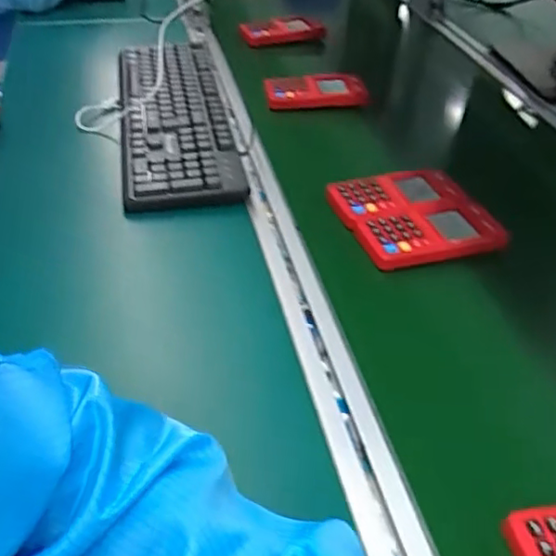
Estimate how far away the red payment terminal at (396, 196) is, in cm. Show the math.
Opposite edges: (331, 206), (451, 180)
True size ≈ 13.3 cm
Size in pixels = sqrt((451 - 331)^2 + (206 - 180)^2) = 123 px
Focal length ≈ 620 px
Depth = focal length * true size / size in pixels = 620 * 13.3 / 123 = 67.0 cm
